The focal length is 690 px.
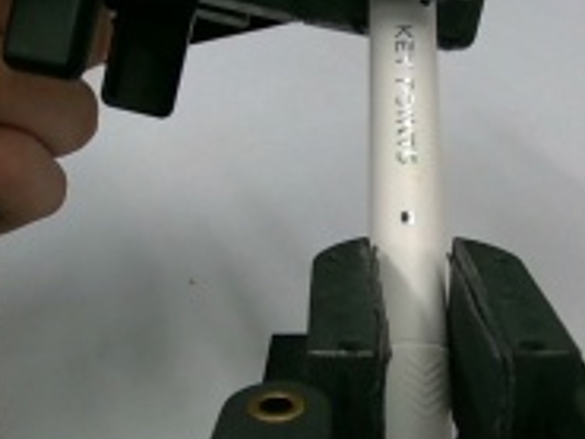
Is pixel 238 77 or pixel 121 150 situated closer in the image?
pixel 121 150

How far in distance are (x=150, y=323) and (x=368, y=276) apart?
16.0cm

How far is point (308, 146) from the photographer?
31.5 cm

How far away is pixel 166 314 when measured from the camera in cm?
23.8

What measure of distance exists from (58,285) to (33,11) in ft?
0.502

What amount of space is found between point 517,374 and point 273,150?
0.255 metres

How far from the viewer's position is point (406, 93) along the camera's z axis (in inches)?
4.17

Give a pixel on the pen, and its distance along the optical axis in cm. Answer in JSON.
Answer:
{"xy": [406, 172], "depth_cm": 9.7}

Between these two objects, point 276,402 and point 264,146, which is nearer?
point 276,402

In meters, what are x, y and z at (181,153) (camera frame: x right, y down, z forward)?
(-0.050, -0.030, 0.326)

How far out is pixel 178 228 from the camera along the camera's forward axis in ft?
0.910

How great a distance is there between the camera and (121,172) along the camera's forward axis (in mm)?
319

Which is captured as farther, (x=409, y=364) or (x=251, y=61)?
(x=251, y=61)

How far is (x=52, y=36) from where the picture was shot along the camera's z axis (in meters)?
0.123

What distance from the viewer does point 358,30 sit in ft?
0.510

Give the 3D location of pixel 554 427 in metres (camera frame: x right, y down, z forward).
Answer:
(0.027, 0.022, 0.069)

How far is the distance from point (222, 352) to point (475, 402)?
150mm

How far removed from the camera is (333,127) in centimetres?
32.7
